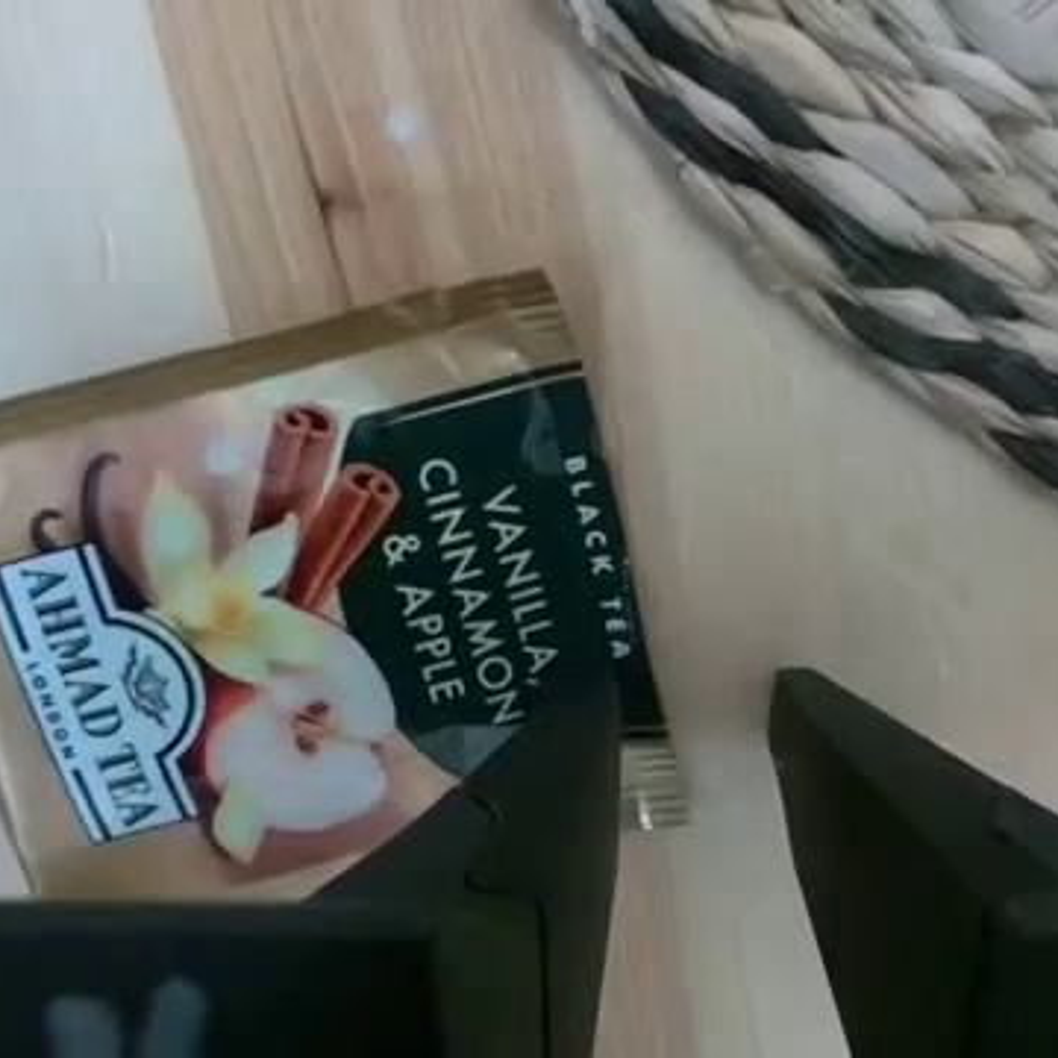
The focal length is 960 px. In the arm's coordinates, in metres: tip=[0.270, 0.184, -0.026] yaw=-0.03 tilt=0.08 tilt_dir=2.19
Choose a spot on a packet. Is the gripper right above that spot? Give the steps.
Packet: pixel (257, 548)
Where the gripper would land: (701, 694)
Gap right in the image ≈ -0.045 m
Gap up in the image ≈ 0.022 m
Image right, in the arm's axes = (cos(yaw), sin(yaw)) = (cos(-0.03), sin(-0.03)) = (1.000, -0.030)
Image up, in the arm's axes = (-sin(yaw), cos(yaw)) = (0.030, 1.000)
Move = gap right * image right + gap up * image up = -0.045 * (1.000, -0.030) + 0.022 * (0.030, 1.000) = (-0.044, 0.023) m
New position = tip + move = (0.270, 0.184) + (-0.044, 0.023) = (0.226, 0.207) m
Length of the move = sqrt((-0.044)^2 + 0.023^2) = 0.050 m
Lined up (within 0.02 m)? 0.050 >= 0.02, so no
